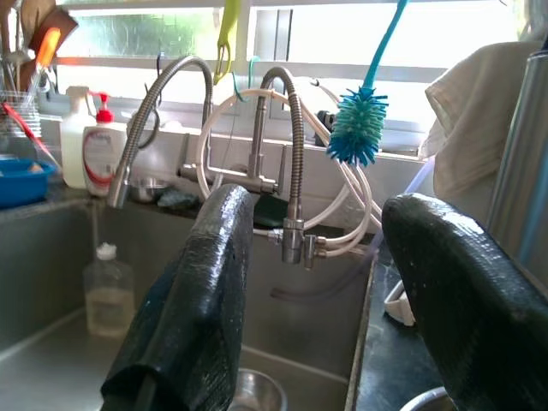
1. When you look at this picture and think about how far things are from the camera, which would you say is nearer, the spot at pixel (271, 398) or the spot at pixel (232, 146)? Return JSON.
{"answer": "spot at pixel (271, 398)"}
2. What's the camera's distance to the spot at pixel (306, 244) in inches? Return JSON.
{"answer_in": 15.9}
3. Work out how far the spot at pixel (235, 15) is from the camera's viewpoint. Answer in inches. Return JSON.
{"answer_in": 22.0}
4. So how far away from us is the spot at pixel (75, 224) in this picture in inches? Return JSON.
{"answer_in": 24.5}
